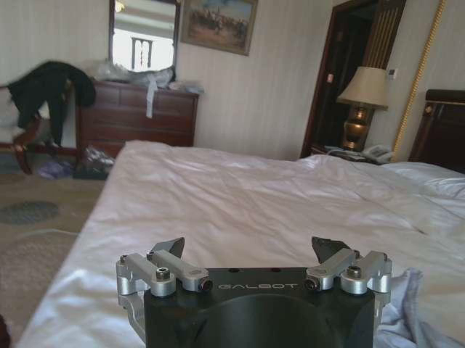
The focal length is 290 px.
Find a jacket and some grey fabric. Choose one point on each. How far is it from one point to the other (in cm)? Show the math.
Jacket: pixel (44, 85), depth ≈ 232.4 cm
Grey fabric: pixel (401, 329), depth ≈ 47.8 cm
Offset across the image ≈ 209.8 cm
Depth offset = 232.4 − 47.8 = 184.6 cm
Straight-line distance = √(offset across the image² + depth offset²) = √(209.8² + 184.6²) = 279.5 cm
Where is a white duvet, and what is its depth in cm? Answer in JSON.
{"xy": [244, 210], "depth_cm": 90.4}
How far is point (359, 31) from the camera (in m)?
3.44
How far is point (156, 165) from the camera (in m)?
1.22
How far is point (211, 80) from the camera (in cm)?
343.7
